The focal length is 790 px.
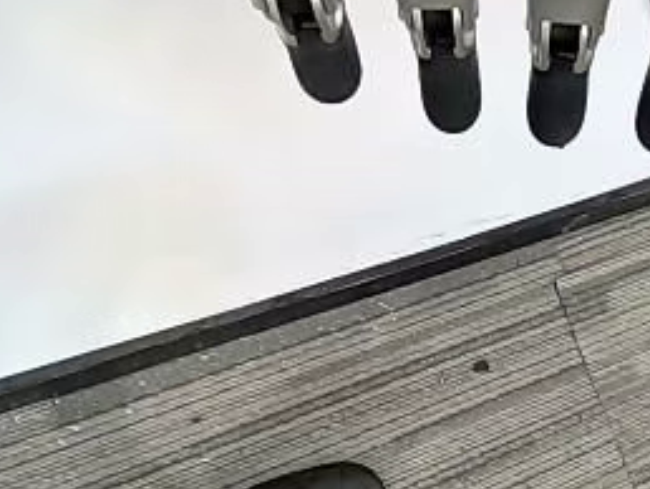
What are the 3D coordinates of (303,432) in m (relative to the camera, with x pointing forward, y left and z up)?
(0.598, 0.016, -0.141)

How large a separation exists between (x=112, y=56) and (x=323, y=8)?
0.772 ft

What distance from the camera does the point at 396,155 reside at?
19.05 inches

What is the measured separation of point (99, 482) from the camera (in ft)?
1.91

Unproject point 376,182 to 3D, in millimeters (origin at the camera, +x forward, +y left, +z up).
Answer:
(504, -33, 38)

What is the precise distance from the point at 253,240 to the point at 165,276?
58 millimetres

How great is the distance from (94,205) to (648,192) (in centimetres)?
44.4

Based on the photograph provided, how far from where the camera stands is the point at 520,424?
60.9 cm

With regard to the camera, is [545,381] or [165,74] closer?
[165,74]

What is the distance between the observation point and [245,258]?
0.53 meters

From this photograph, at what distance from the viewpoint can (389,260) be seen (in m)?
0.59

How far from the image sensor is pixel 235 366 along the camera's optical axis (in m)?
0.61

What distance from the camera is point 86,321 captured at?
54.6cm

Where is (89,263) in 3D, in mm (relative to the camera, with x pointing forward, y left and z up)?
(497, 131, -13)

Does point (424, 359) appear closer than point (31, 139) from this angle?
No

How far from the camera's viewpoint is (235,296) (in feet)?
1.86

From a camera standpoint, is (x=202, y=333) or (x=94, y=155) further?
(x=202, y=333)

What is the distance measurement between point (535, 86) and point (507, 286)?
472mm

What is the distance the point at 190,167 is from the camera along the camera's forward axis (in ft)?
1.47

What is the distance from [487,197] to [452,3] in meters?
0.41

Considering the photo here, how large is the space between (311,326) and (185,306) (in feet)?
0.33
